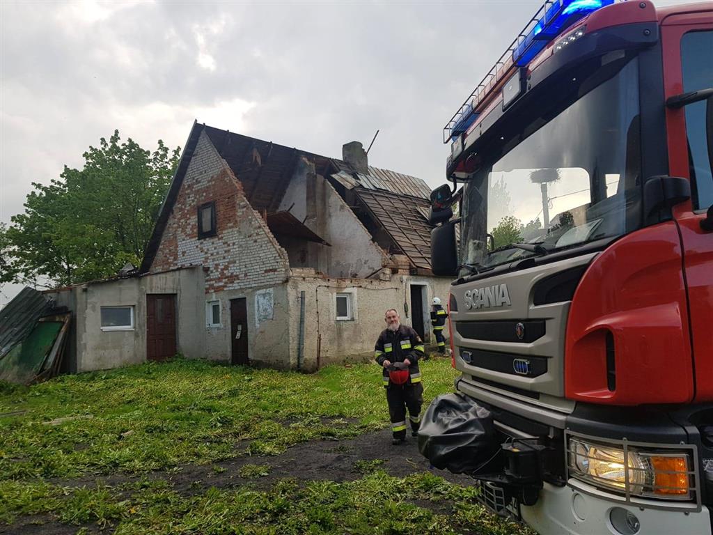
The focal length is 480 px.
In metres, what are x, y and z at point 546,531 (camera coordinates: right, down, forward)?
(0.90, 1.25, 2.25)

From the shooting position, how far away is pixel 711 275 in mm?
1912

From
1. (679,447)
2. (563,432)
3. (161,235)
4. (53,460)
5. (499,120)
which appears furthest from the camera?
(161,235)

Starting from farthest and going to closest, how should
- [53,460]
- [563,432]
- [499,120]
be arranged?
[53,460] > [499,120] > [563,432]

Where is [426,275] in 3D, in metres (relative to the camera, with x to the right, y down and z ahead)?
(2.30, 0.26, 15.69)

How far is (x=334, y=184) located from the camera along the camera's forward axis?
17.6 meters

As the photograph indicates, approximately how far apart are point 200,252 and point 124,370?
4.73 meters

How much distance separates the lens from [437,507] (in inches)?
149

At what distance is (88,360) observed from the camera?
520 inches

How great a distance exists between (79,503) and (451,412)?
3.38 m

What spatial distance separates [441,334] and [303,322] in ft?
13.8

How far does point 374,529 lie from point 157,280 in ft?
44.6

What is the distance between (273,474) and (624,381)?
381 centimetres

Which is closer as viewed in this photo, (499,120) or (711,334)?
(711,334)

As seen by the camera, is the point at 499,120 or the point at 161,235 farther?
the point at 161,235

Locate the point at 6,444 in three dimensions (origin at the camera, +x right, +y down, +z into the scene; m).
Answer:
(-4.58, 2.31, 6.25)

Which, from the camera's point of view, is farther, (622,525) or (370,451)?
(370,451)

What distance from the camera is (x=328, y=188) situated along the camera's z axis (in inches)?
664

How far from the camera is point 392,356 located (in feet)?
19.8

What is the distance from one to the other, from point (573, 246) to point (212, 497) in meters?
3.60

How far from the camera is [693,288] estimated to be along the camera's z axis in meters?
1.91

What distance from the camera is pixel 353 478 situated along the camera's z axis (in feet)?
15.1

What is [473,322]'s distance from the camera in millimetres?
3139
